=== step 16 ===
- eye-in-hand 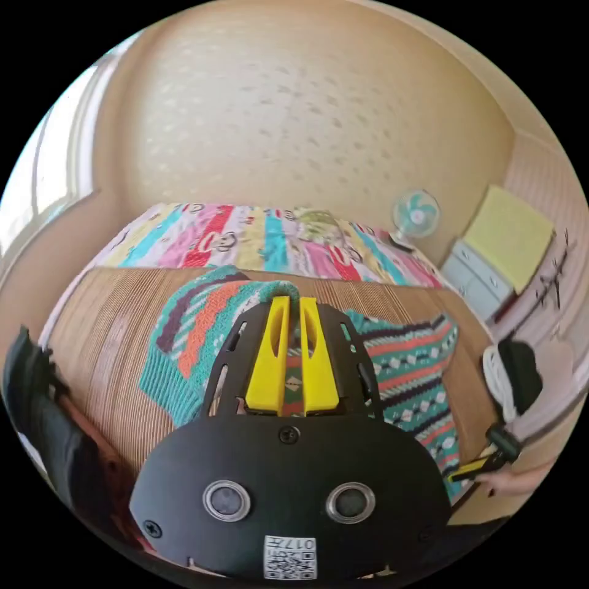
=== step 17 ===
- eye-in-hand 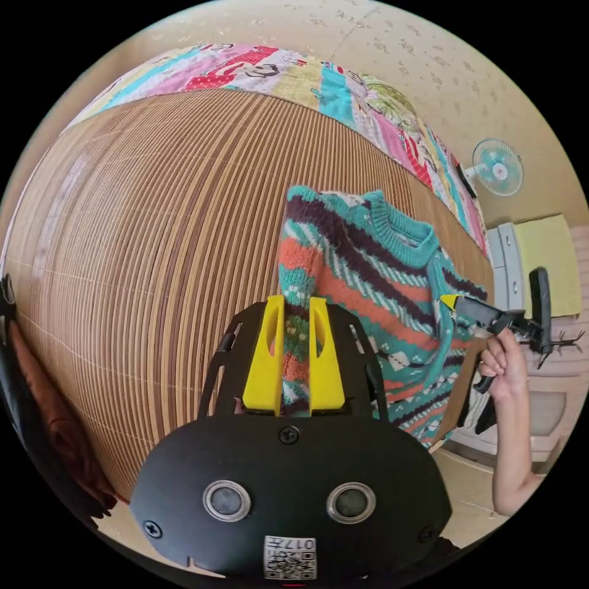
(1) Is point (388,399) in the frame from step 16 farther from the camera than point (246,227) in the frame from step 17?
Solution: yes
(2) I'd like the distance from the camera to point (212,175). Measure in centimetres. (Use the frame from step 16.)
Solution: 105.1
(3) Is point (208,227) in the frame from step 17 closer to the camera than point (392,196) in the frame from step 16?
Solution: yes
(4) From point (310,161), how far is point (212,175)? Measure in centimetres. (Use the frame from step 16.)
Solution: 76.1
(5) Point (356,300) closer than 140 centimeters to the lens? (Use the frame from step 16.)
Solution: yes
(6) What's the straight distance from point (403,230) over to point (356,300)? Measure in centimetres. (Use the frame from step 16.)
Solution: 103.7
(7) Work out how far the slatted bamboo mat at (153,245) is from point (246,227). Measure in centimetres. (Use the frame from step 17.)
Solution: 11.6
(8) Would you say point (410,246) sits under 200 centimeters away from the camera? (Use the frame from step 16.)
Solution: yes
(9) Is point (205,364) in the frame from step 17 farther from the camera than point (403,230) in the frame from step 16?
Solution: no
